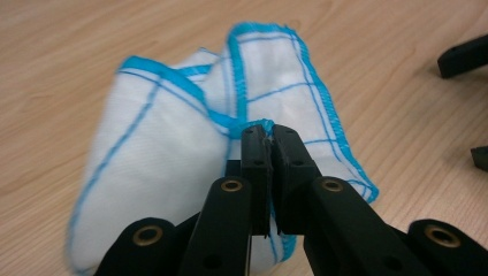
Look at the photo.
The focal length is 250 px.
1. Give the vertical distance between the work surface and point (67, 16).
Its height is 0.000 metres.
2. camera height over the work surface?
It's 0.144 metres up.
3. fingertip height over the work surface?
The drop is 0.043 metres.
